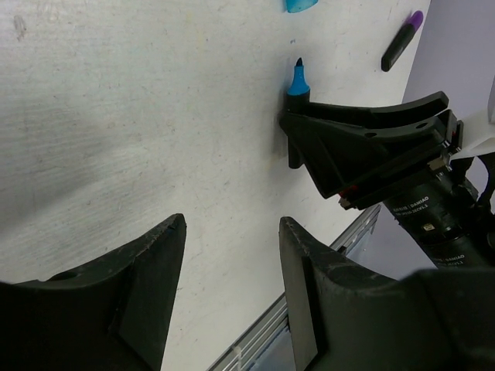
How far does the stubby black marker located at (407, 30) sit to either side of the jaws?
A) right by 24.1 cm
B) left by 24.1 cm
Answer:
A
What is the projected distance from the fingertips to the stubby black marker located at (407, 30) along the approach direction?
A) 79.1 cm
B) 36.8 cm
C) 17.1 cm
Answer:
B
